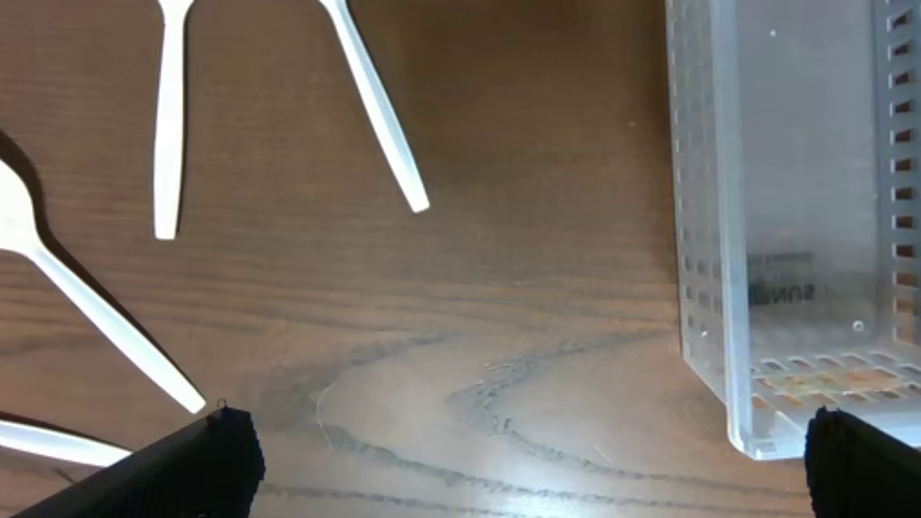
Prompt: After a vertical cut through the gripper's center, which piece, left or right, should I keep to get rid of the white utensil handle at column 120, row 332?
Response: Right

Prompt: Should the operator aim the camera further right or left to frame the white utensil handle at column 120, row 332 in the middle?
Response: Left

